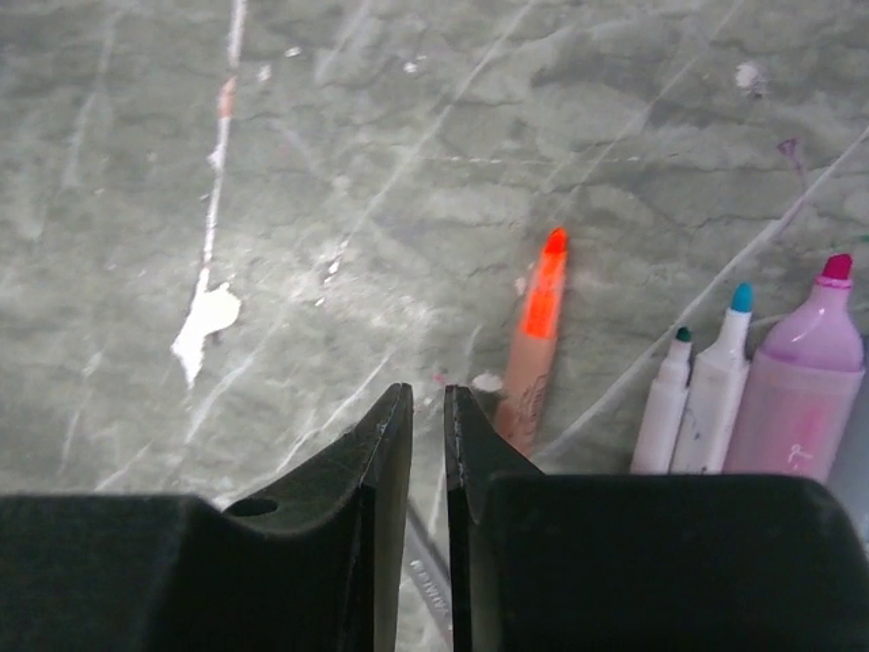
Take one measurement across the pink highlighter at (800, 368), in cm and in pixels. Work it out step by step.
Actual span ≈ 2.3 cm
Edge pixels: (755, 353), (857, 387)
Span in pixels = √((857 − 755)² + (387 − 353)²) = 108 px
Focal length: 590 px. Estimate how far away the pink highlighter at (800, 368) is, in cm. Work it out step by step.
Depth = focal length × actual span ÷ span in pixels = 590 × 2.3 ÷ 108 = 12.6 cm
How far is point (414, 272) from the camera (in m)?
0.154
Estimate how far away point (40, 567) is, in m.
0.031
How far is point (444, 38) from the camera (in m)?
0.134
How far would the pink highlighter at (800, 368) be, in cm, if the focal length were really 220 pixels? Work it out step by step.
Depth = focal length × actual span ÷ span in pixels = 220 × 2.3 ÷ 108 = 4.7 cm
